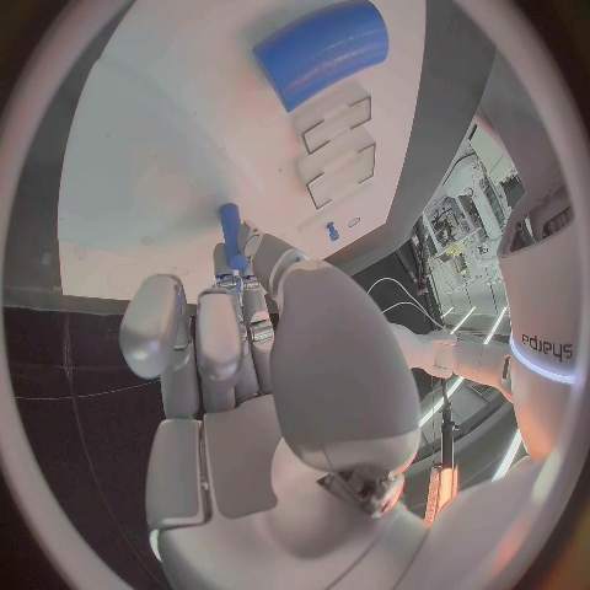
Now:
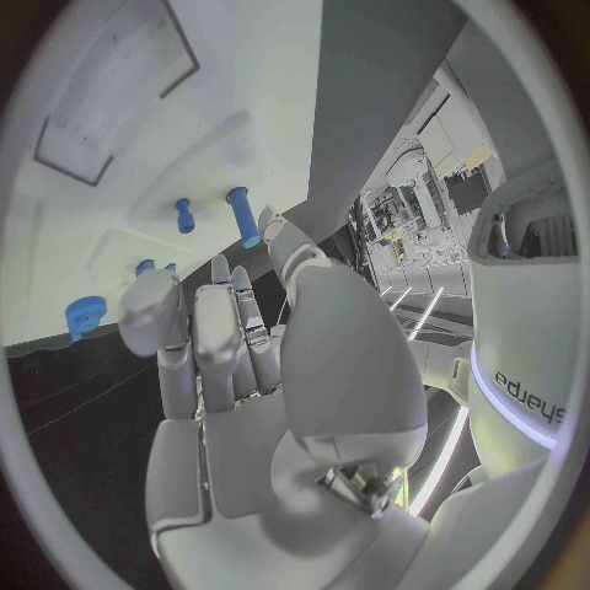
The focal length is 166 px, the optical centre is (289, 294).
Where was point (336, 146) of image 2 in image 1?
[406, 188]
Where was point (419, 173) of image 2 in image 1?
[476, 181]
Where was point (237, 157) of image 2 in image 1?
[359, 200]
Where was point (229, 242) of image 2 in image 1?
[332, 251]
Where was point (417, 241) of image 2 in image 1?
[479, 255]
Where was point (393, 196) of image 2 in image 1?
[452, 206]
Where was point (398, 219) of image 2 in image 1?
[459, 231]
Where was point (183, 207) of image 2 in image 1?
[331, 225]
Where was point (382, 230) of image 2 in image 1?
[443, 244]
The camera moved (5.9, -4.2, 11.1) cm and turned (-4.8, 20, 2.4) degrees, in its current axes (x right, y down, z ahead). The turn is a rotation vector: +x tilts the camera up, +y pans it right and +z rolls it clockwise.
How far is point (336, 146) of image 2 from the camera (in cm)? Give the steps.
In image 1: (406, 188)
Lens distortion: too large to triangulate
Depth by eye ≈ 15.6 cm
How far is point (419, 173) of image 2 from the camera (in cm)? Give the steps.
In image 1: (476, 181)
Lens distortion: too large to triangulate
Depth by eye ≈ 184.9 cm
